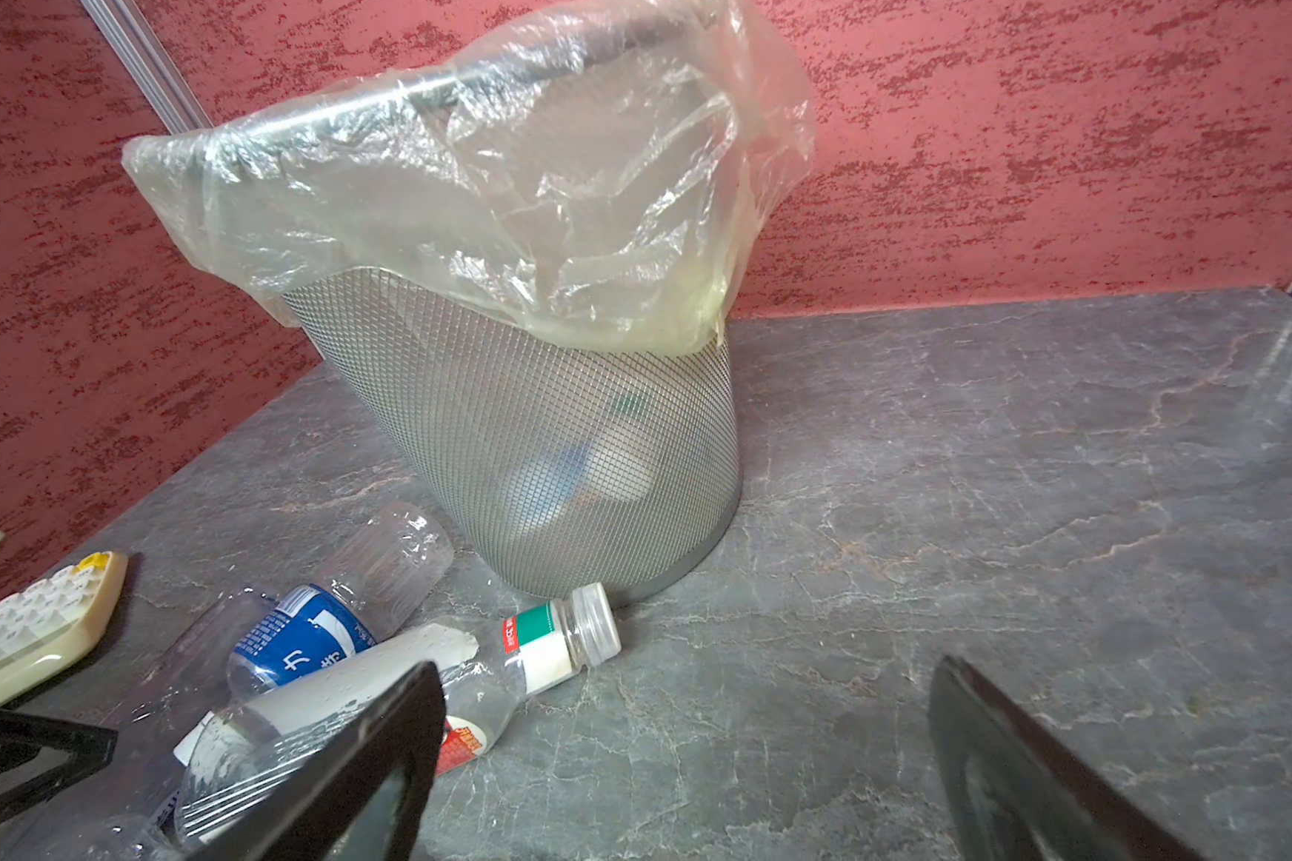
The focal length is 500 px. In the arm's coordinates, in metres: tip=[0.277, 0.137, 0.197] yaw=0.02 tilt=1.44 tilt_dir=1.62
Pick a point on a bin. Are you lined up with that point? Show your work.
Bin: at (531, 449)
Where the gripper would land, going straight down: below the picture
Offset right in the picture ≈ -0.084 m
Offset up in the picture ≈ 0.146 m
Picture right, in the arm's axes = (cos(yaw), sin(yaw)) = (cos(0.02), sin(0.02)) = (1.000, 0.020)
Picture up, in the arm's axes = (-sin(yaw), cos(yaw)) = (-0.020, 1.000)
Move = offset right * picture right + offset up * picture up = -0.084 * (1.000, 0.020) + 0.146 * (-0.020, 1.000) = (-0.087, 0.144) m
Goal = tip + move = (0.277, 0.137) + (-0.087, 0.144) = (0.190, 0.281) m
Distance to move = sqrt((-0.087)^2 + 0.144^2) = 0.168 m
Lined up (within 0.02 m)? 0.168 >= 0.02, so no
